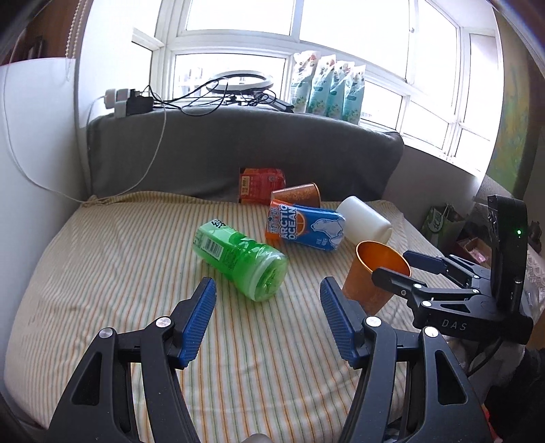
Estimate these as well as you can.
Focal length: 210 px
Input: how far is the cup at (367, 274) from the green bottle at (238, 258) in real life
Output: 5.5 inches
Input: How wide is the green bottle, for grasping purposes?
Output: 2.1 inches
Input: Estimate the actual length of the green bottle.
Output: 5.0 inches
